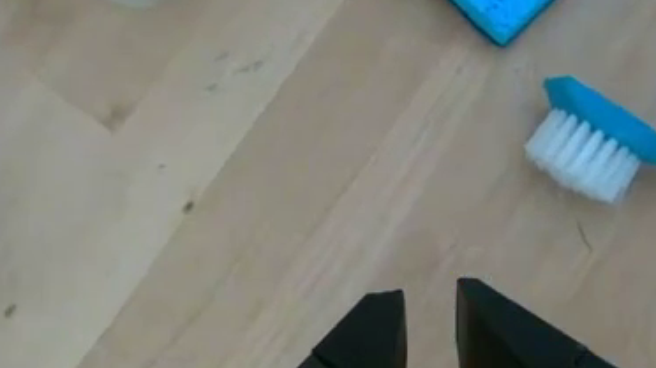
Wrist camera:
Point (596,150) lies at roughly 18 centimetres from the camera.
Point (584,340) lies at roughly 20 centimetres from the camera.
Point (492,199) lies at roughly 21 centimetres from the camera.
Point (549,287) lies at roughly 21 centimetres from the camera.
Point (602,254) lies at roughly 21 centimetres from the camera.
